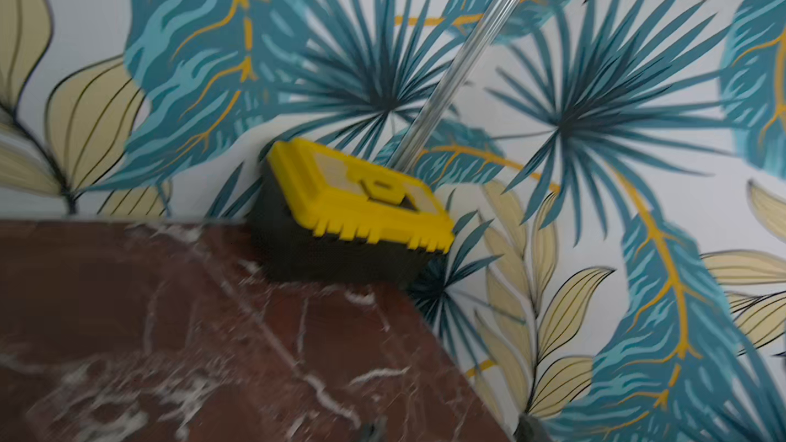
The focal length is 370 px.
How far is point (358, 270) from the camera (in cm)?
69.1
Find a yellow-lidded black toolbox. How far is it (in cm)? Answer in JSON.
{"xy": [348, 222], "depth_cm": 56.6}
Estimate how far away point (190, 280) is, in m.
0.50
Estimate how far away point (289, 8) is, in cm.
51.1
